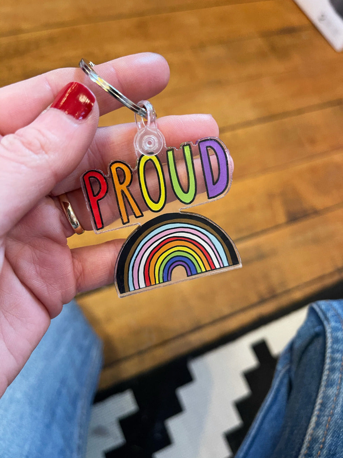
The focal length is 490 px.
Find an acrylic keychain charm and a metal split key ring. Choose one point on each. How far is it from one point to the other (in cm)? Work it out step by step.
Acrylic keychain charm: at (160, 204), depth ≈ 17.6 cm
Metal split key ring: at (111, 88), depth ≈ 16.7 cm
Offset across the image ≈ 4.2 cm
Depth offset = 17.6 − 16.7 = 0.9 cm
Straight-line distance = √(offset across the image² + depth offset²) = √(4.2² + 0.9²) = 4.3 cm
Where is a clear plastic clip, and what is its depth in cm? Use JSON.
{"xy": [148, 133], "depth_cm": 17.9}
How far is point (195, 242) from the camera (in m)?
0.180
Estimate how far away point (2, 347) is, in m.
0.174
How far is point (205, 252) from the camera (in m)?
0.179
